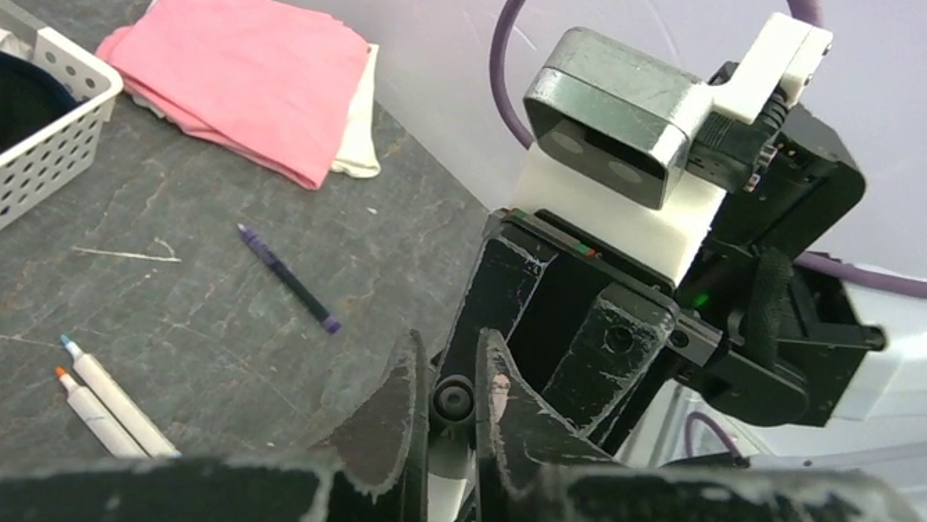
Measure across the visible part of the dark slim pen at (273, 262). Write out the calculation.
Actual size ≈ 12.1 cm
Edges: (238, 225), (338, 331)
Size in the image = √((338 - 238)² + (331 - 225)²) = 146 px
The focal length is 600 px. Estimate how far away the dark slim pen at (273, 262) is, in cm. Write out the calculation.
Depth = focal length · actual size / size in the image = 600 · 12.1 / 146 = 49.7 cm
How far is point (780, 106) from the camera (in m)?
0.146
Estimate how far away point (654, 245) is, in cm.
17.6
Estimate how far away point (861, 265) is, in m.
0.286
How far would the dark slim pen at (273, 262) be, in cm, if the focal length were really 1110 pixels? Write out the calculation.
Depth = focal length · actual size / size in the image = 1110 · 12.1 / 146 = 92.0 cm
